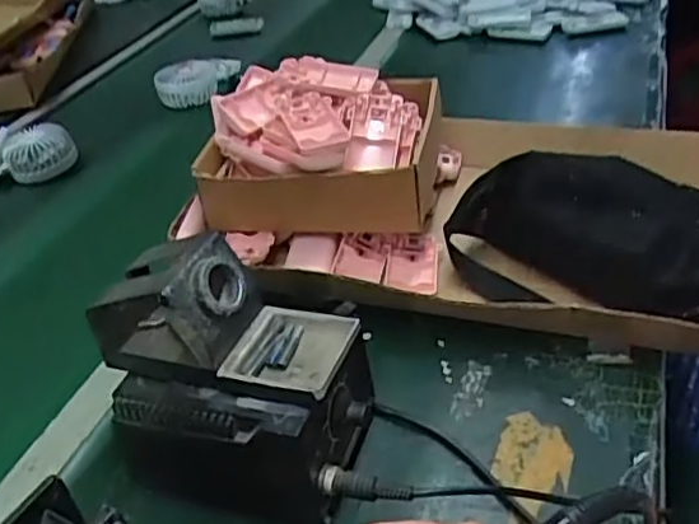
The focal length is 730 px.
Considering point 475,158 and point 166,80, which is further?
point 166,80

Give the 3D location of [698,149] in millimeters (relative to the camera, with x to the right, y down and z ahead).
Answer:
(341, -110, 734)

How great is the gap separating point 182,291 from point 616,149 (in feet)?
1.587

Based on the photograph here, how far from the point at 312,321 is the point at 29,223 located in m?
0.620

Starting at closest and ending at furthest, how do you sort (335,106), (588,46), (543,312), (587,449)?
(587,449) → (543,312) → (335,106) → (588,46)

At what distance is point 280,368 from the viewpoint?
0.453 m

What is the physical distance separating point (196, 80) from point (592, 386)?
773 mm

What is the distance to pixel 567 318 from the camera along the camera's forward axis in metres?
0.574

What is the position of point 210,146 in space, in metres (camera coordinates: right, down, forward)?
(-0.135, -0.112, 0.706)

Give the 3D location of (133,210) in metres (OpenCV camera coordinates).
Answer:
(-0.294, -0.070, 0.985)

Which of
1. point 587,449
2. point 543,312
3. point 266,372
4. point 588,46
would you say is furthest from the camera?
point 588,46

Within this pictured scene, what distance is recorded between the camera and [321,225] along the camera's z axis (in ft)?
2.247

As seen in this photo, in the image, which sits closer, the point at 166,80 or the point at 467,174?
the point at 467,174

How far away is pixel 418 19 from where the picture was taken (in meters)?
1.288

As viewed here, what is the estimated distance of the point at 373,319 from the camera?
24.67 inches

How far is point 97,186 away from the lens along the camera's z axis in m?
0.966

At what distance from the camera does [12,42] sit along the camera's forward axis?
1.246 m

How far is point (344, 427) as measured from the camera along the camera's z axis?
475 millimetres

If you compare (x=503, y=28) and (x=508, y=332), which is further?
(x=503, y=28)

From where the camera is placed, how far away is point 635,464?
497mm

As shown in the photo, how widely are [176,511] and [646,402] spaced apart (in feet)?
1.120

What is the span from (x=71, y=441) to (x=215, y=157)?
302mm

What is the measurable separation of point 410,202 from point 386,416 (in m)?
0.204
